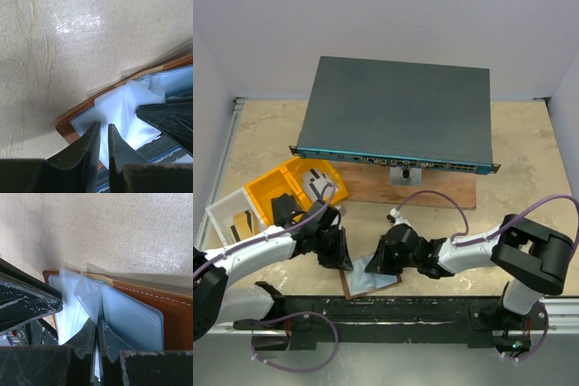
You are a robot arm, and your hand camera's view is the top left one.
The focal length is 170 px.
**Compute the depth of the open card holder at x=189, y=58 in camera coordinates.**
14.3 centimetres or so.

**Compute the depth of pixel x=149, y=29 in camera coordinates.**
12.2 centimetres or so.

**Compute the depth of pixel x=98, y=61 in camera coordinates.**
12.0 centimetres or so.

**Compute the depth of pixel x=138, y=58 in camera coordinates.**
13.4 centimetres or so.

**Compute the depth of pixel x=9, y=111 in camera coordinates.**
11.6 centimetres or so.

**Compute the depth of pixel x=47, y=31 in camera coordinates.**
9.6 centimetres or so.

